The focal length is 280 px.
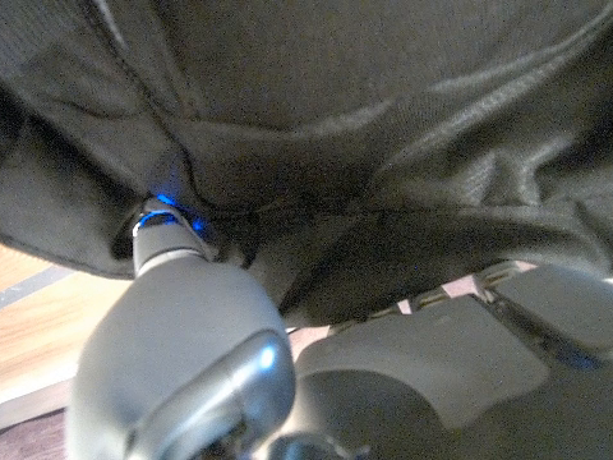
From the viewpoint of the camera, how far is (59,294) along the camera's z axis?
253 mm

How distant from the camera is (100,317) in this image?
31.4cm

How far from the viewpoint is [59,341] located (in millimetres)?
344

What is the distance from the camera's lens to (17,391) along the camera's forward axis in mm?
442

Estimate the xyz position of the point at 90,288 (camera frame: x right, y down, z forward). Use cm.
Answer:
(-19.6, 4.9, 25.6)

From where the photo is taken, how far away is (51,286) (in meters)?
0.239

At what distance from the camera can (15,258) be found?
199mm

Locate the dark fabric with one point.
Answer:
(411, 115)

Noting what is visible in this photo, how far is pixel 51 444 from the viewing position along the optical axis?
1.250 ft

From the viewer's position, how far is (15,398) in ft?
1.437
